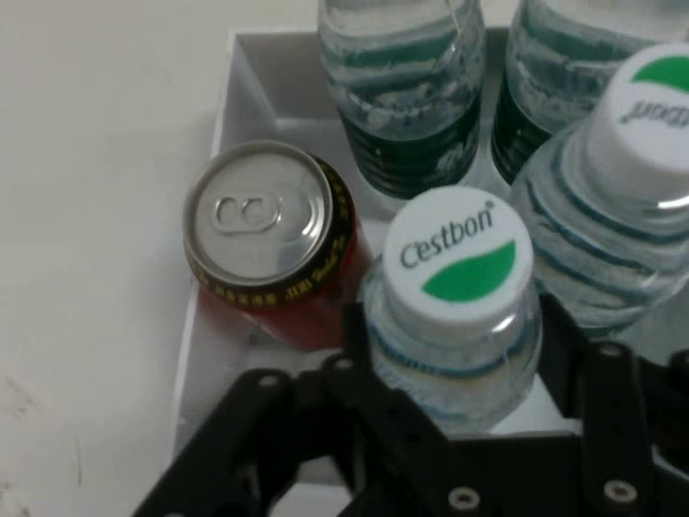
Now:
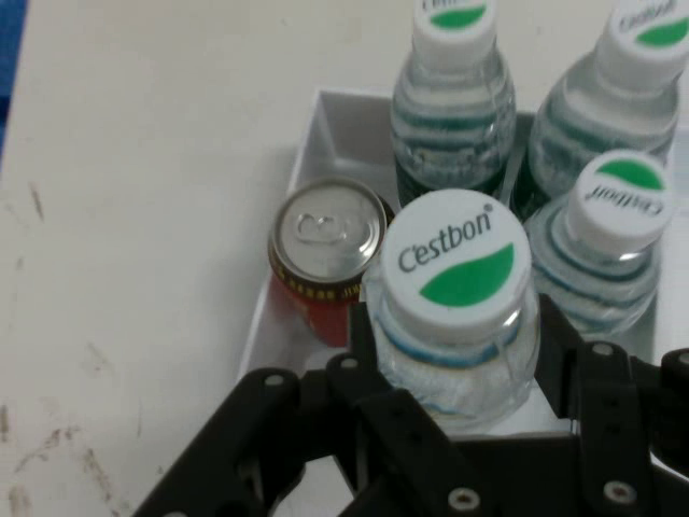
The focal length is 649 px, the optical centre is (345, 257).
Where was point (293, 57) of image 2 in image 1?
[210, 2]
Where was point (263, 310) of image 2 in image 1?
[193, 326]
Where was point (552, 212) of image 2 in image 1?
[555, 152]
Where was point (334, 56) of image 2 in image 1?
out of view
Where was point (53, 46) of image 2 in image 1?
out of view
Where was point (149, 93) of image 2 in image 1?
[44, 68]
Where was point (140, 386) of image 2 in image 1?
[74, 424]
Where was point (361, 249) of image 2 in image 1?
[304, 232]
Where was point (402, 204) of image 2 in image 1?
[358, 165]
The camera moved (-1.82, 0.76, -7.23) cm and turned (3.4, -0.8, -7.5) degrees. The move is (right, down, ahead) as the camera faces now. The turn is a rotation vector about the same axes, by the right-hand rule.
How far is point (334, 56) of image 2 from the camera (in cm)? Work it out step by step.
In image 1: out of view, so can't triangulate
Estimated depth ≈ 47.6 cm
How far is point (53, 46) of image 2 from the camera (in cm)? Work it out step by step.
In image 1: out of view, so can't triangulate
Estimated depth ≈ 51.5 cm
